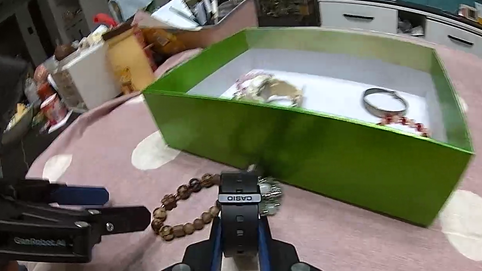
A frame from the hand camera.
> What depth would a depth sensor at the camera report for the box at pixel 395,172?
Estimated at 12.3 cm.
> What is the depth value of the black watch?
Roughly 11.1 cm from the viewpoint.
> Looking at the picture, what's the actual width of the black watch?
1.7 cm
